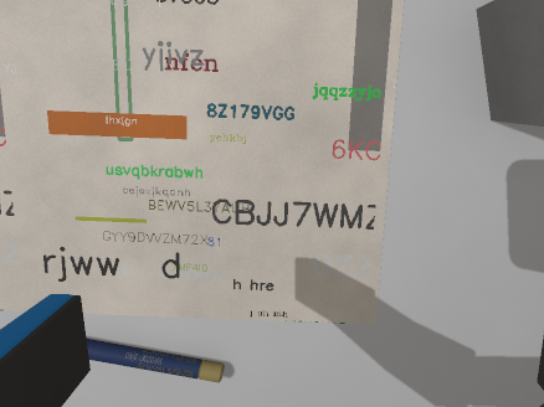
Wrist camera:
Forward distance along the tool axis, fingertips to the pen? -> 77mm.
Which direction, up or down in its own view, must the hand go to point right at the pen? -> Down.
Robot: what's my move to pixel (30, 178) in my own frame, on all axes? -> 127mm left, 17mm up, 83mm forward.
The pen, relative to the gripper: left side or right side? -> Left.
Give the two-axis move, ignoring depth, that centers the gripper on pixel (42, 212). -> 123mm left, 1mm up.
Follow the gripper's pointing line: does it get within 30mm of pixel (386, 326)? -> No.
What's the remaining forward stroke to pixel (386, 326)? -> 88mm.
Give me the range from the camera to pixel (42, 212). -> 171mm.
